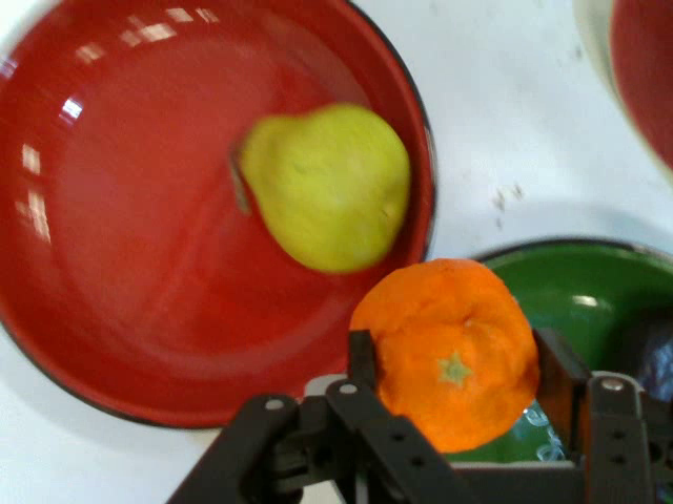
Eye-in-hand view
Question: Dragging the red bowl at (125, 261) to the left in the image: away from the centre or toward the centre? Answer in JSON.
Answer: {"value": "away from the centre"}

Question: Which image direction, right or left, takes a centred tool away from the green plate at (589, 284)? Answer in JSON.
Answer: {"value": "left"}

